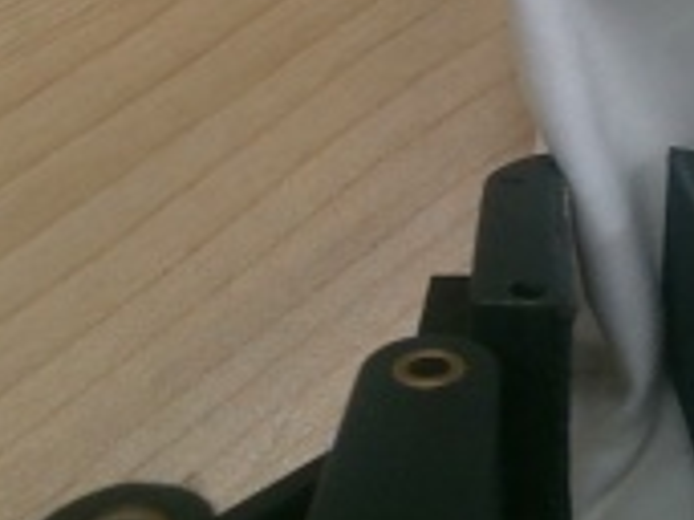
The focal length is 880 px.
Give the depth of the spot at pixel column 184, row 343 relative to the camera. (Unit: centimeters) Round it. approx. 13 cm
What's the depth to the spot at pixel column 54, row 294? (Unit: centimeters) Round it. approx. 14 cm
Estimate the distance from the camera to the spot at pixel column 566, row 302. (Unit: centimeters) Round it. approx. 7 cm
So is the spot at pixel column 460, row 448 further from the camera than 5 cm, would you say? yes
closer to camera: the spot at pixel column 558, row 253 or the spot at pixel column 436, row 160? the spot at pixel column 558, row 253
